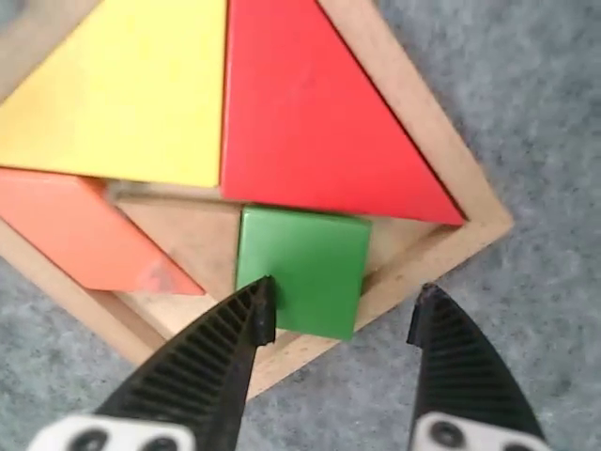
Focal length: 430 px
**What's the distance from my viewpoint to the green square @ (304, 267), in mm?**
126 millimeters.

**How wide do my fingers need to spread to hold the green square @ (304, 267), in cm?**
3.7 centimeters.

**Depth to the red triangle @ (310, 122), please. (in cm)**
11.1 centimeters.

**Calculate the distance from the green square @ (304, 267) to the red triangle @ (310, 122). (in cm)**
4.2 centimeters.

